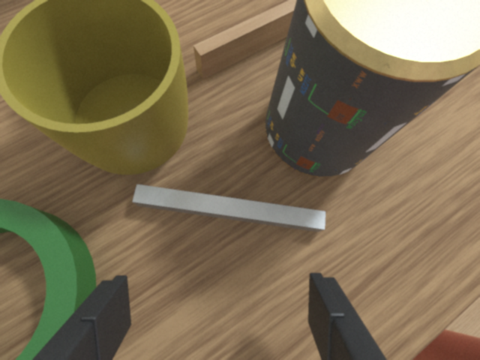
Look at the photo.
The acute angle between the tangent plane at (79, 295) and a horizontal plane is 89 degrees.
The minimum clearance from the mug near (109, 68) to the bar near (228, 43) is 1.9 centimeters.
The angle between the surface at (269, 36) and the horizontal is 90 degrees.
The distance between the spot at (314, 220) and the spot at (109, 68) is 16.6 centimeters.
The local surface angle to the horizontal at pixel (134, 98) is 0 degrees.
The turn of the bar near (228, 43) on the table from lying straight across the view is 33 degrees.
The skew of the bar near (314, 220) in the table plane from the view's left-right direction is 8 degrees.
